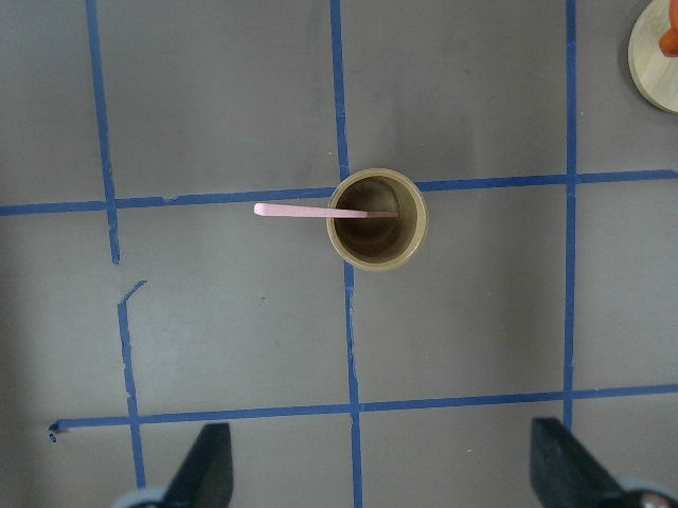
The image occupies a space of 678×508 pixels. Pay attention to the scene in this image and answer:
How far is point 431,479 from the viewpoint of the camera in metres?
0.559

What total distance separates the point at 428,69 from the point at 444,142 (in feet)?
0.246

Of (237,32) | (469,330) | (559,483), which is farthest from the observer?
(469,330)

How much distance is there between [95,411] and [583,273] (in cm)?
55.5

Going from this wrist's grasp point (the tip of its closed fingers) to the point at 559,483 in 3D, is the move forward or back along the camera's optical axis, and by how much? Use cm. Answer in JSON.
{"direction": "back", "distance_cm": 3.3}

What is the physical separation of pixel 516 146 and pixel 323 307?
0.265 meters

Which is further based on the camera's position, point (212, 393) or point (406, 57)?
point (212, 393)

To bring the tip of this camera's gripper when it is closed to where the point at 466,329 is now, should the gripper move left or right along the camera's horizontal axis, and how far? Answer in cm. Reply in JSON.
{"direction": "right", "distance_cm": 12.2}

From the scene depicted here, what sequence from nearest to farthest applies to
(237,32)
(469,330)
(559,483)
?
(559,483), (237,32), (469,330)

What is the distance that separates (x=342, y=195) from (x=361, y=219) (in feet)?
0.300

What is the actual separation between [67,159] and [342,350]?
0.351m

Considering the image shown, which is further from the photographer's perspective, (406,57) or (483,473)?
(483,473)

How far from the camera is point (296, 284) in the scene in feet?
1.726

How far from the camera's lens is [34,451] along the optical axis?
1.792ft

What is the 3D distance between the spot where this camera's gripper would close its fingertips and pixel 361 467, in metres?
0.438

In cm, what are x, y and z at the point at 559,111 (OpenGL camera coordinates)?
(22.2, 14.4, -50.6)

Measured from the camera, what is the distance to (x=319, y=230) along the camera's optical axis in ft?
1.702

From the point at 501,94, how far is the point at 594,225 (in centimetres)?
17.2

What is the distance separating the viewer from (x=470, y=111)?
0.504 meters

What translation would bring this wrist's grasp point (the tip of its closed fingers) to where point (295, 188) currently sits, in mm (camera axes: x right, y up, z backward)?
(-63, 125, -353)

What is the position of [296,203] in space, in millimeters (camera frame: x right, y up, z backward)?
(-52, 49, -515)

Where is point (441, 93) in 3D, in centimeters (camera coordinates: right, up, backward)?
(9.8, 16.1, -50.2)

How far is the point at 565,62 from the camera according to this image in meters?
0.499

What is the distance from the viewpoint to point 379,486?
55.9cm

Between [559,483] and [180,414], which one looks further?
[180,414]

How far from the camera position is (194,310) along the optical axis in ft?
1.732

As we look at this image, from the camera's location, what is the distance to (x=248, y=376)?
0.539m
